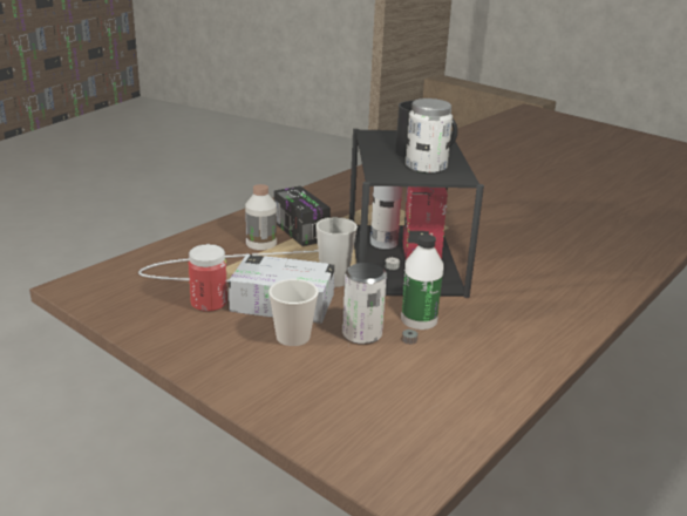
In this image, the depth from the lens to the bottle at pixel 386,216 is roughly 1.50 metres.
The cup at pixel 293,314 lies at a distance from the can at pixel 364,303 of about 0.11 metres.
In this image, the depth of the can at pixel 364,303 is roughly 1.19 metres.
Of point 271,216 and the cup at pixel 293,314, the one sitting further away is point 271,216.
